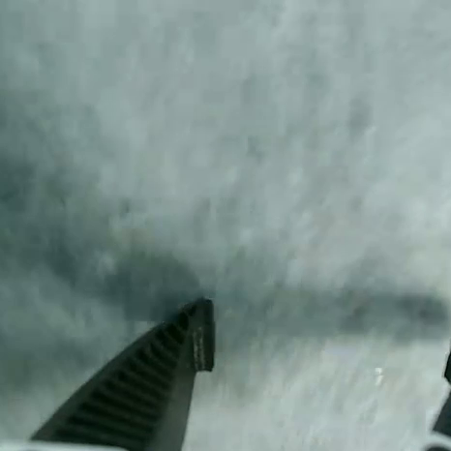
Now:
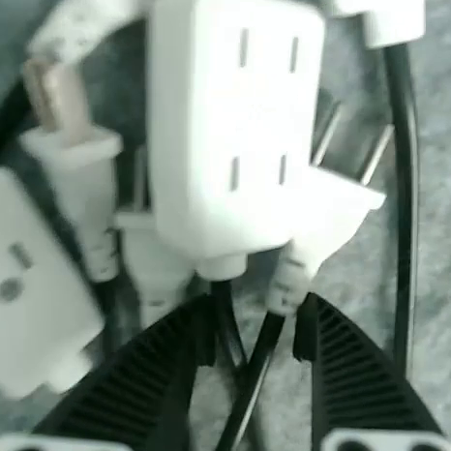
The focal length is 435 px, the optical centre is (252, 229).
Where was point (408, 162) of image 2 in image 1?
out of view
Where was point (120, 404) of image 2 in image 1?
on the gripper
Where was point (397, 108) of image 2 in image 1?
out of view
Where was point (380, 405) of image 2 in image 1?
on the gripper
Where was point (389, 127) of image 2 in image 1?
out of view
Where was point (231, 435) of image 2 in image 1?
out of view
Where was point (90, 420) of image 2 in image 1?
on the gripper
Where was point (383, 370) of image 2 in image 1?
on the gripper
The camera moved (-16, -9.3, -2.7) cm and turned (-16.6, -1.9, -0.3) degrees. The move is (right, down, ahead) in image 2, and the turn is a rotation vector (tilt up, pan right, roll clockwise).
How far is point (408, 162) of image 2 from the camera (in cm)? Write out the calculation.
In image 1: out of view, so can't triangulate
Depth by eye: about 10.7 cm
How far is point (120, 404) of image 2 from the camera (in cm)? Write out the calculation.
In image 1: it moves with the camera, so can't triangulate
Depth by eye: about 8.5 cm
